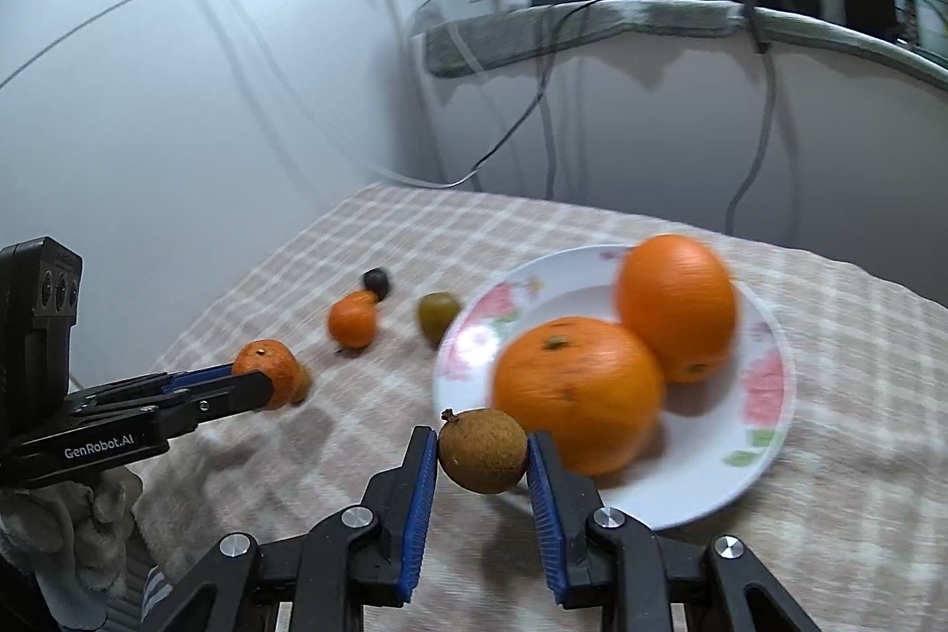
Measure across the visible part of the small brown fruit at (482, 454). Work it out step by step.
True size ≈ 2.6 cm
Edges: (482, 409), (482, 494)
Size in the image = 494 − 409 = 85 px
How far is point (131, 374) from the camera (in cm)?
34.2
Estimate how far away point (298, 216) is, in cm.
48.0
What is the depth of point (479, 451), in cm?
11.2
